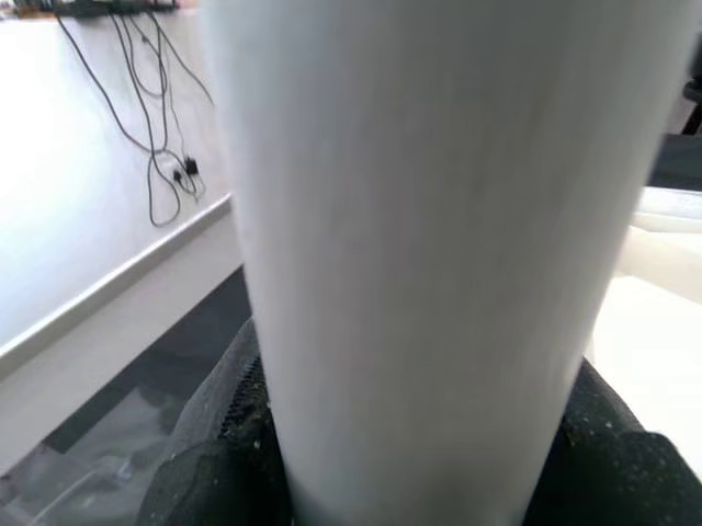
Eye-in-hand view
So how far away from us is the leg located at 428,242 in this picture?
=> Around 1.9 in.
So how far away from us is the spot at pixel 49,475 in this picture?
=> Around 7.4 in.
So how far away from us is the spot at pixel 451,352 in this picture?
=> Around 2.1 in.
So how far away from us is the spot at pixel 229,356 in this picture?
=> Around 2.9 in.
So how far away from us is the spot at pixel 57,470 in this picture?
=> Around 7.5 in.
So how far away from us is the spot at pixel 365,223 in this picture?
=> Around 1.9 in.
